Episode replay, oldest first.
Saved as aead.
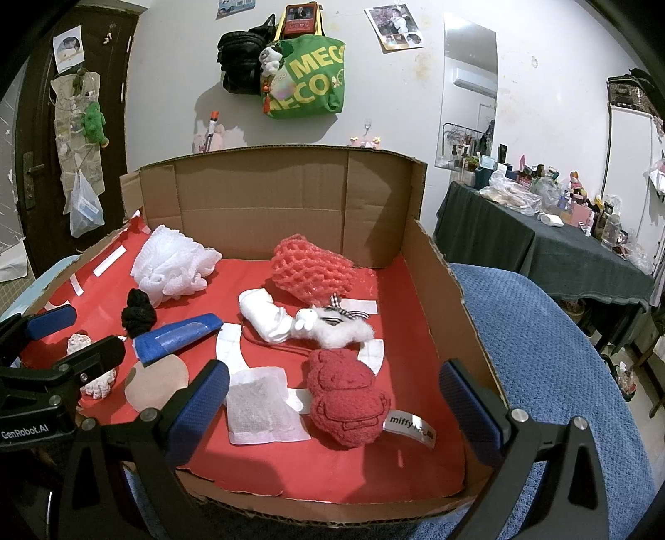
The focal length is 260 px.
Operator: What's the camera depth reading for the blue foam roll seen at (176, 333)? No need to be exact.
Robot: 16 centimeters
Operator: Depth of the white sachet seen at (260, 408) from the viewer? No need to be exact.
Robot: 13 centimeters
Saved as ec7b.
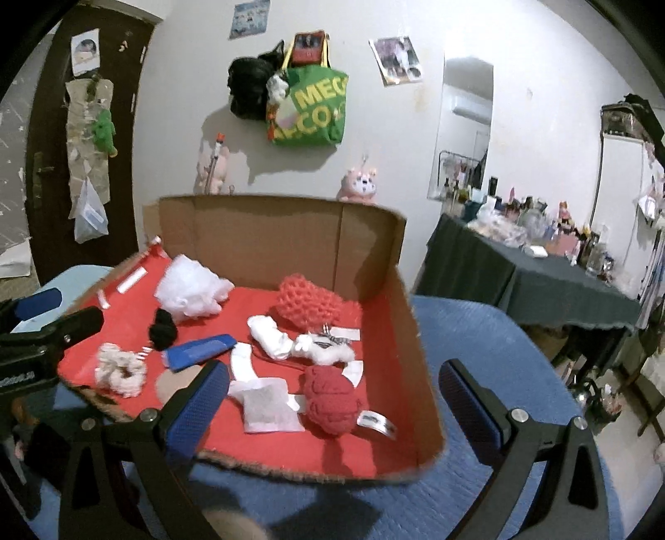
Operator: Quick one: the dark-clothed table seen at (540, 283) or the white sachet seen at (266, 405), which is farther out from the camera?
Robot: the dark-clothed table
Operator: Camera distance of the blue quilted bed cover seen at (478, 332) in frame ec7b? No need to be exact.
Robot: 33 centimeters
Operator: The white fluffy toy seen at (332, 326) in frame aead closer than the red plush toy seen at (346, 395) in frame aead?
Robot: no
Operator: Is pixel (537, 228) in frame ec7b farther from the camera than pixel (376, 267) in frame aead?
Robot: yes
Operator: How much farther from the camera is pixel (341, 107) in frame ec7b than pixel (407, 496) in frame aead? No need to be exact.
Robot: 78 centimeters
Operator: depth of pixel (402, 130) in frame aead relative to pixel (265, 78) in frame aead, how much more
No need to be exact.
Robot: 24 centimeters
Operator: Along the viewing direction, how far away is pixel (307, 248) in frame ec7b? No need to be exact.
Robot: 33 centimeters
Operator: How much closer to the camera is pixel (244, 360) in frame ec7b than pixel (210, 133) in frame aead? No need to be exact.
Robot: 65 centimeters
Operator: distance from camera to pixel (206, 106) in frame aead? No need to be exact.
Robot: 90 centimeters
